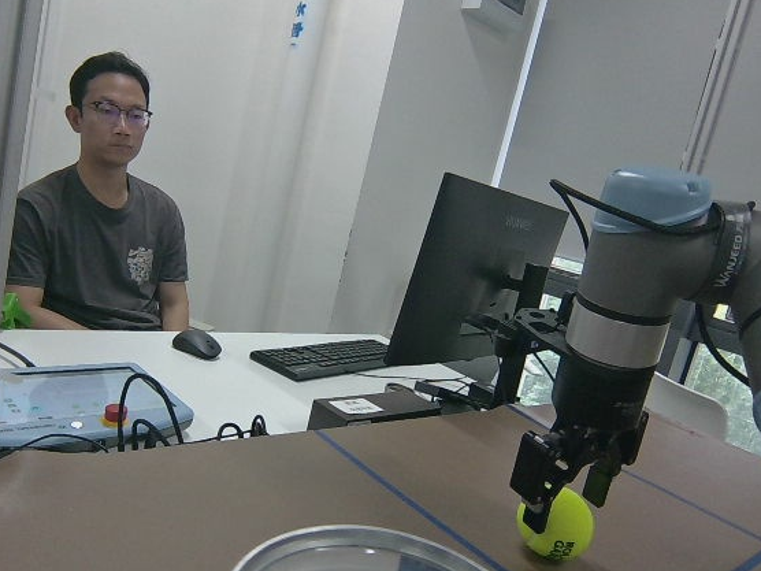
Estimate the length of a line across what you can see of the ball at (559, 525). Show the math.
Physical size ≈ 6.6 cm
Endpoints: (523, 538), (592, 514)
Apparent size = √((592 - 523)² + (538 - 514)²) = 73 px
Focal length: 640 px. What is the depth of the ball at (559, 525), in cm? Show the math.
Depth = focal length × physical size / apparent size = 640 × 6.6 / 73 = 57.9 cm
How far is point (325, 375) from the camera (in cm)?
131.8
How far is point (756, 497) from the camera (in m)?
0.892
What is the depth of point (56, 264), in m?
1.510
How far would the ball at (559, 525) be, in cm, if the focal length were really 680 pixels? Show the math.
Depth = focal length × physical size / apparent size = 680 × 6.6 / 73 = 61.5 cm
